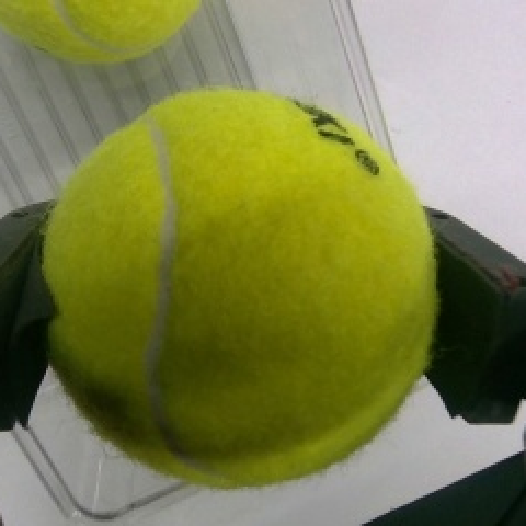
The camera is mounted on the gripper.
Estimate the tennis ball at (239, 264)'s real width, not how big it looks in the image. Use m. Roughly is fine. I'd say 0.06 m.
